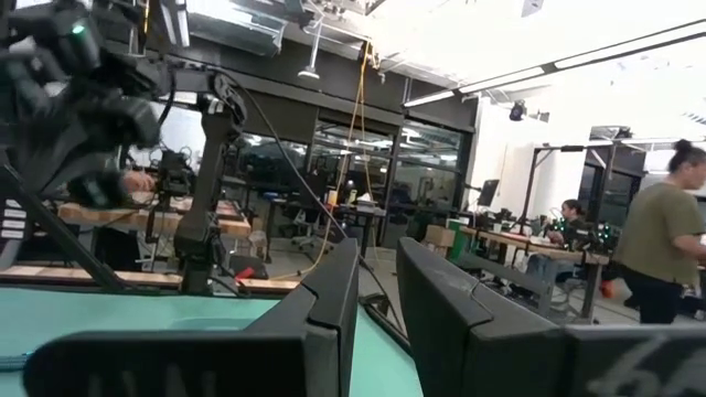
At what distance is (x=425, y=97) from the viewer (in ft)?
15.670

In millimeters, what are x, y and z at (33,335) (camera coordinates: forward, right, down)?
(470, -420, 187)

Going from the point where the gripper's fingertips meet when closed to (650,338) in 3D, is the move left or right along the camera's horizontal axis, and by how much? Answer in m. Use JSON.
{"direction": "right", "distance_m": 0.020}

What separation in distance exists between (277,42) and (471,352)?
408.0 centimetres

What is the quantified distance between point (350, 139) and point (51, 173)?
4.312m

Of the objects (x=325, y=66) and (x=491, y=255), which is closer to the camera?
(x=491, y=255)

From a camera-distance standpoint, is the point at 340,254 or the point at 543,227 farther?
the point at 543,227

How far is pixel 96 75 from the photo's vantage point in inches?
15.82

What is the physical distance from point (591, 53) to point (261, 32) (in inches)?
112.35

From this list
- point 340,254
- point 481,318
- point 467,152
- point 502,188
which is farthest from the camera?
point 467,152

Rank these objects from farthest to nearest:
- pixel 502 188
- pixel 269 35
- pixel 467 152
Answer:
1. pixel 467 152
2. pixel 502 188
3. pixel 269 35

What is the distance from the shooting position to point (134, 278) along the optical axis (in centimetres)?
71.1

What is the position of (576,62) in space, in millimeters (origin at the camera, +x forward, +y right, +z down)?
(2524, 1603, -944)

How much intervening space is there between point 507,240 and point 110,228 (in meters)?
2.772

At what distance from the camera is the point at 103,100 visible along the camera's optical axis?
379 mm

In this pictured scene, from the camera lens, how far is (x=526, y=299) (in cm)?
301.5

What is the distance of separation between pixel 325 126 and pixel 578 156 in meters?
2.823

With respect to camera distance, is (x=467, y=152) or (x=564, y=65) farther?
(x=467, y=152)

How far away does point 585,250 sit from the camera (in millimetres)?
2791

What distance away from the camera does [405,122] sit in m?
4.909

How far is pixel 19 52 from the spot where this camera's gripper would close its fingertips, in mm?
398

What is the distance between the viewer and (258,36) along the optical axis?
143.08 inches

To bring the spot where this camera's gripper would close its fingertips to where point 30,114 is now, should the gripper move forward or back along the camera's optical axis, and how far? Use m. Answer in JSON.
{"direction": "forward", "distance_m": 0.212}

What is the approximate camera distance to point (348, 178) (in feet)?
15.092

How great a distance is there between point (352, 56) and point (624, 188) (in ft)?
12.502

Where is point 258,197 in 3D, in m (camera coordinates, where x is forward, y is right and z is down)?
(4.002, -1.029, 0.032)

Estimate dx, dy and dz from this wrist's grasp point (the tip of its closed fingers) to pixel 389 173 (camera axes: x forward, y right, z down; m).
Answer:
(4.733, 0.513, -0.306)
